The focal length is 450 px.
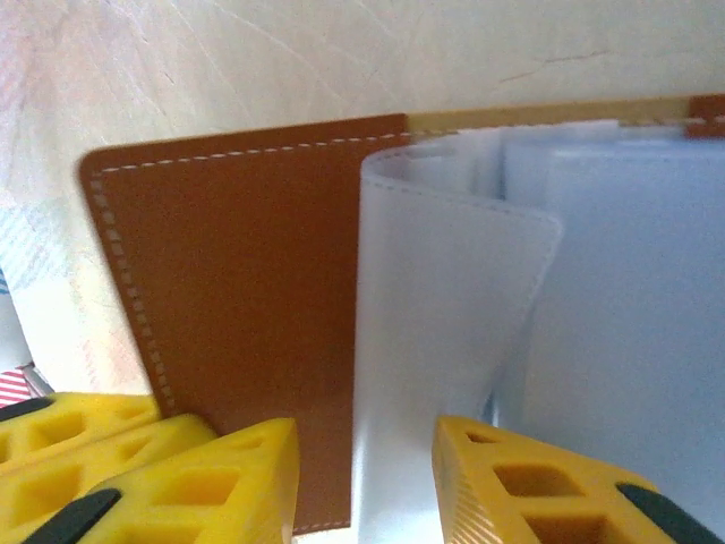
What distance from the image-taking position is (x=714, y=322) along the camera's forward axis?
0.072 meters

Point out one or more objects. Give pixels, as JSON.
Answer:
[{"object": "clear sleeve", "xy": [454, 306]}]

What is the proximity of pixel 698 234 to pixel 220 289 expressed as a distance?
0.274 feet

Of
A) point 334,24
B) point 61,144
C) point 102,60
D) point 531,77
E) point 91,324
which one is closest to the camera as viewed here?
point 531,77

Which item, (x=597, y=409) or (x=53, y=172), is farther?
(x=53, y=172)

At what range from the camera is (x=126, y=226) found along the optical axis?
3.13 inches

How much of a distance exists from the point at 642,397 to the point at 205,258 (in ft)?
0.280

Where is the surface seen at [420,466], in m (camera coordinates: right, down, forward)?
(0.015, 0.046, 0.106)

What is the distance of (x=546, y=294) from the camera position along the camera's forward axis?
3.37 inches

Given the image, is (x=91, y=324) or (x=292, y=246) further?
(x=91, y=324)

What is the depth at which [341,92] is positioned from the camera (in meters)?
0.099

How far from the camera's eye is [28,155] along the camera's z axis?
245 mm

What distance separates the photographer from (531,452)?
0.072 meters

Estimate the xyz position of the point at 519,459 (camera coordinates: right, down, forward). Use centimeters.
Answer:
(2.6, 3.0, 7.1)

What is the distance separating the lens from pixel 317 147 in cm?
8.0

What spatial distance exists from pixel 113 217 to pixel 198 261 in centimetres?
1.6

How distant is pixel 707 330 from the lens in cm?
7.3

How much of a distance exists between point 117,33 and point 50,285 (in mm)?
217
